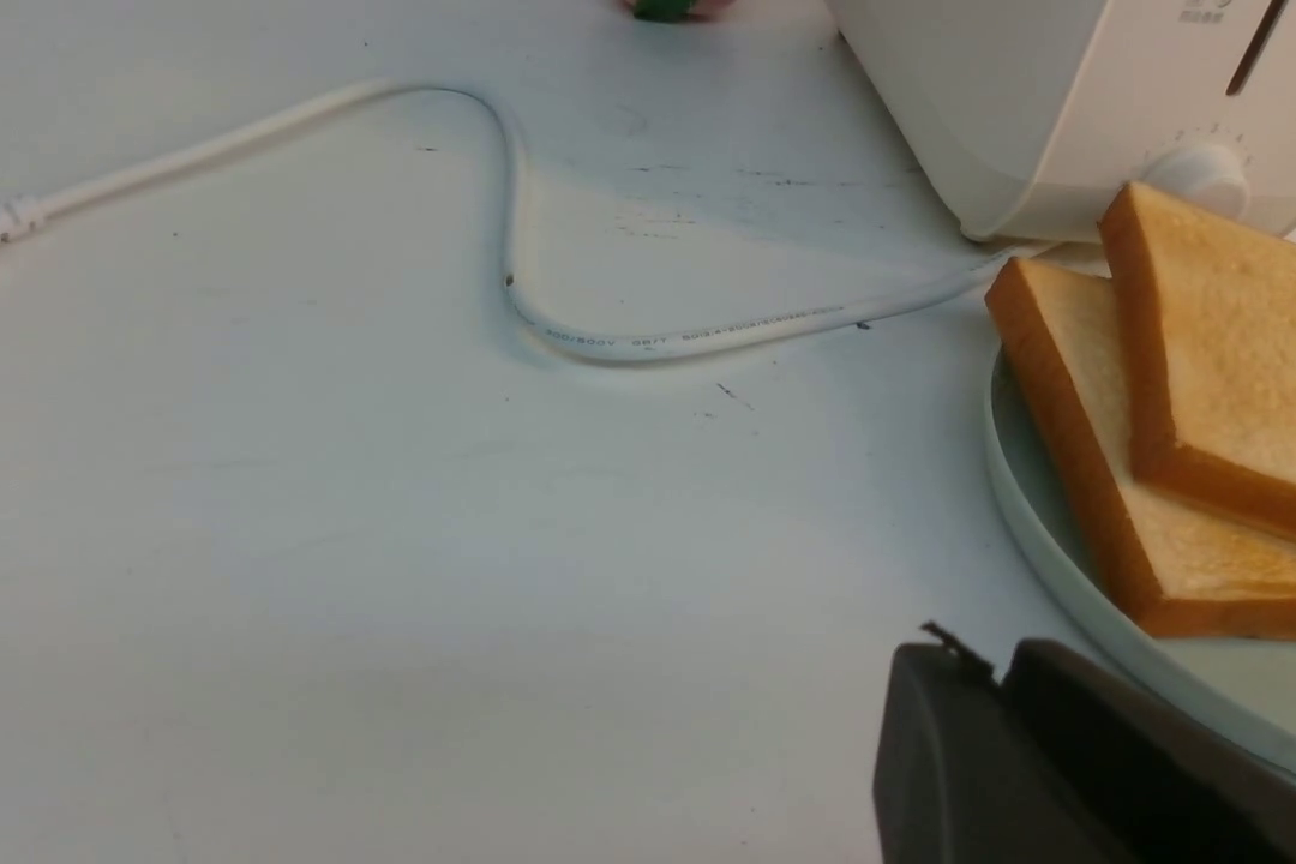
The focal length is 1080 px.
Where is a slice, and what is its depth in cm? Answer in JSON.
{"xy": [1205, 577], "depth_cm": 25.0}
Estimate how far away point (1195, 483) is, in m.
0.26
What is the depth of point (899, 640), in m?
0.26
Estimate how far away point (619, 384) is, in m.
0.32
